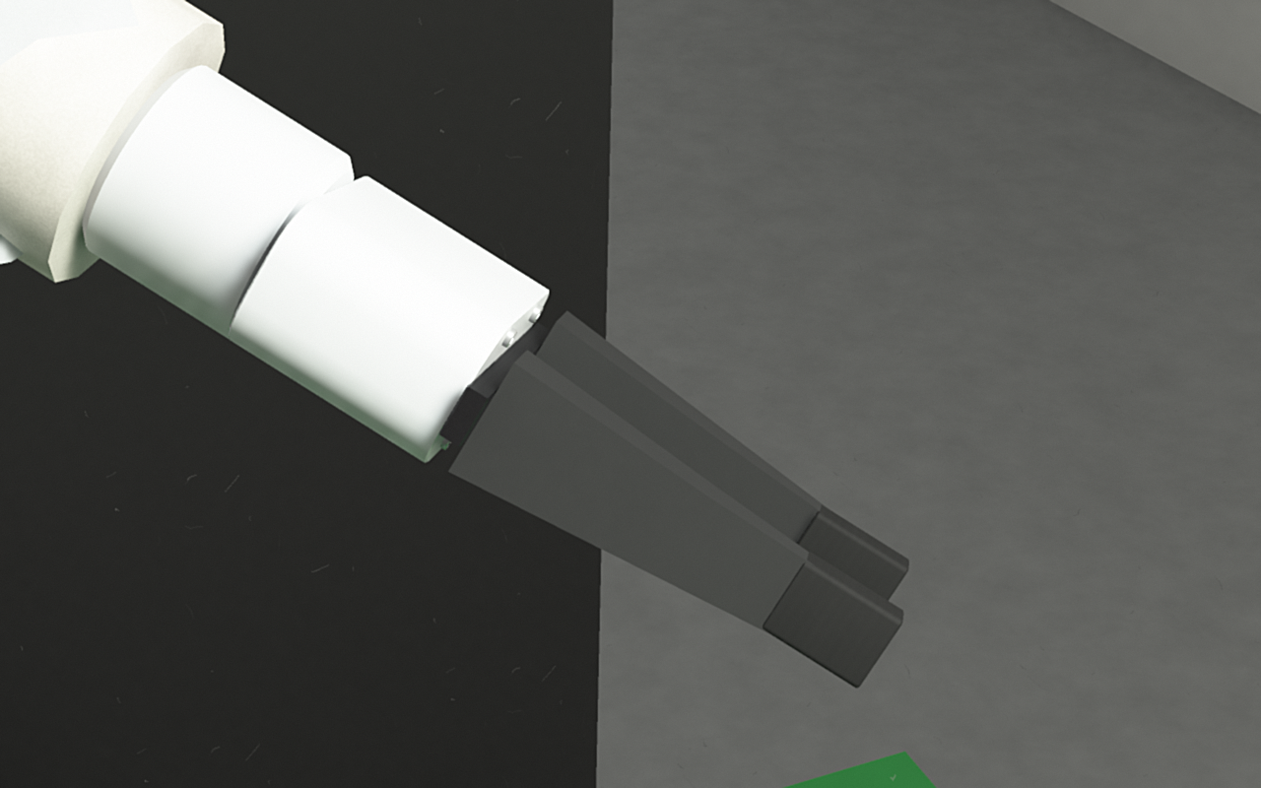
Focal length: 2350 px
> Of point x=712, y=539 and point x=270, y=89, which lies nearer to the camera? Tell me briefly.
Closer: point x=712, y=539
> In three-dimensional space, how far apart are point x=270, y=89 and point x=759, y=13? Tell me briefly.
Approximately 2.592 metres.
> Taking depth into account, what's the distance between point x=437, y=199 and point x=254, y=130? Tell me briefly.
About 0.611 metres apart.
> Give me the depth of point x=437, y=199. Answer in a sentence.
It's 1.172 metres away.
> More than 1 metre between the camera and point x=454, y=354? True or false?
False.
